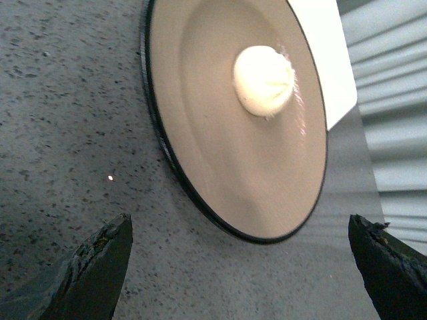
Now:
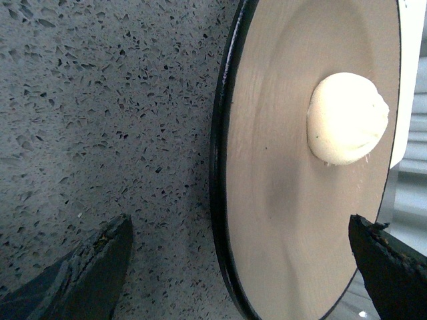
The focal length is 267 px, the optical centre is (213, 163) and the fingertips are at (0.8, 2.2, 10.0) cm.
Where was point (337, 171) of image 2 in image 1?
[280, 123]
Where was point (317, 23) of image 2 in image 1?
[216, 17]
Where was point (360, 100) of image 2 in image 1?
[265, 63]
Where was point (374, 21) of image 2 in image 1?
[264, 4]
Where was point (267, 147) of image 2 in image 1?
[207, 115]
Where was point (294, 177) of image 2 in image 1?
[240, 134]
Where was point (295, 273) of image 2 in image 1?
[262, 202]
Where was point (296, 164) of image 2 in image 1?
[238, 125]
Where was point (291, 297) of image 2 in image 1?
[261, 217]
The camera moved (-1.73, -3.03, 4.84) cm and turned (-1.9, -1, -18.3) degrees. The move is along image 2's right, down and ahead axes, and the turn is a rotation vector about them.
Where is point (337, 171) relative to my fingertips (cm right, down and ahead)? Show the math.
In image 1: (280, 123)
Lens distortion: small
Without the rotation = (280, 123) rotated by (1.9, 1, 18.3) degrees = (296, 138)
Disparity in x = 296 − 337 = -41 px
Pixels from centre = 296 − 213 = 83 px
Depth = (focal length × move right − pixels from centre × move ahead) ÷ disparity = (267 × (-1.73) − 83 × 4.84) ÷ (-41) = (-461.91 − 401.72) ÷ (-41) = -863.63 ÷ (-41) = 21.1 cm
Right of the camera = (x − centre x) × depth ÷ focal length = (337 − 213) × 21.1 ÷ 267 = 9.8 cm
Down from the camera = (y − centre y) × depth ÷ focal length = (171 − 163) × 21.1 ÷ 267 = 0.6 cm
Offset = (right, down, depth) − fingertips = (9.8, 0.6, 21.1) − (0.8, 2.2, 10.0) = (9.0, -1.6, 11.1) cm
Between the fingers? no
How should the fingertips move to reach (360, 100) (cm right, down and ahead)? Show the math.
In image 1: (265, 63)
Lens distortion: small
Without the rotation = (265, 63) rotated by (1.9, 1, 18.3) degrees = (301, 75)
Disparity in x = 301 − 360 = -59 px
Pixels from centre = 301 − 213 = 88 px
Depth = (focal length × move right − pixels from centre × move ahead) ÷ disparity = (267 × (-1.73) − 88 × 4.84) ÷ (-59) = (-461.91 − 425.92) ÷ (-59) = -887.83 ÷ (-59) = 15.0 cm
Right of the camera = (x − centre x) × depth ÷ focal length = (360 − 213) × 15.0 ÷ 267 = 8.3 cm
Down from the camera = (y − centre y) × depth ÷ focal length = (100 − 163) × 15.0 ÷ 267 = -3.5 cm
Offset = (right, down, depth) − fingertips = (8.3, -3.5, 15.0) − (0.8, 2.2, 10.0) = (7.5, -5.7, 5.0) cm
Between the fingers? no
